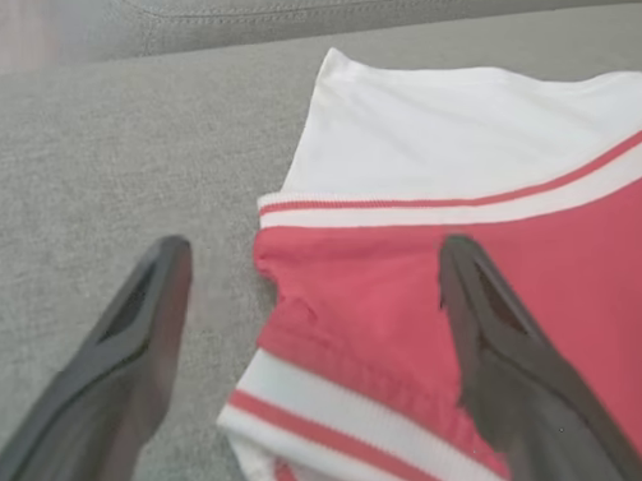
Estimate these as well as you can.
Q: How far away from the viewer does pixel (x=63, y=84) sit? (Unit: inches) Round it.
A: roughly 11 in
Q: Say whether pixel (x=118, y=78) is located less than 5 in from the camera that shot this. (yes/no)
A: no
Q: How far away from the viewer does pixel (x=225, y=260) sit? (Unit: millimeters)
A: roughly 173 mm
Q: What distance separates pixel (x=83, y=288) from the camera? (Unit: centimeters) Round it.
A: roughly 16 cm
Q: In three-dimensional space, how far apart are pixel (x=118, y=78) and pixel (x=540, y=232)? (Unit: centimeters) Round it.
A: roughly 20 cm
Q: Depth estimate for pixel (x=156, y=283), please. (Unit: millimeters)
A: roughly 90 mm
